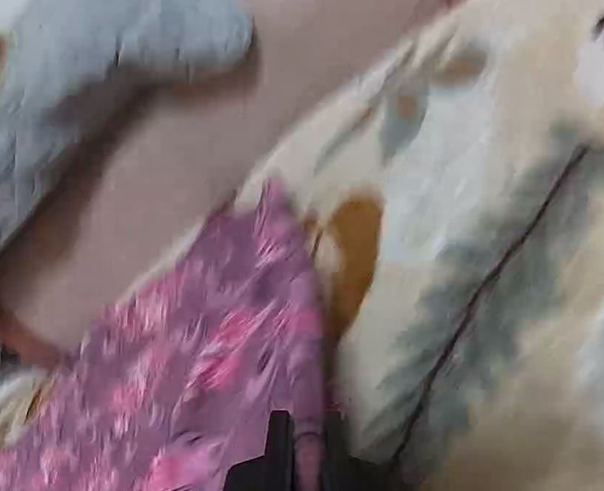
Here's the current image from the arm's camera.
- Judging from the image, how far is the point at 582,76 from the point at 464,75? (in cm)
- about 9.0 cm
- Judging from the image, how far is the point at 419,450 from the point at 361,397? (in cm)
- about 3.9 cm
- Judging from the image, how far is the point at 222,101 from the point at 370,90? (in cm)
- about 14.2 cm
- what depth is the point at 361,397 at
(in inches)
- about 7.3 in
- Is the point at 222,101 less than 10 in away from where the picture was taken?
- no
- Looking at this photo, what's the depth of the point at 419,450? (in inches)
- about 6.0 in
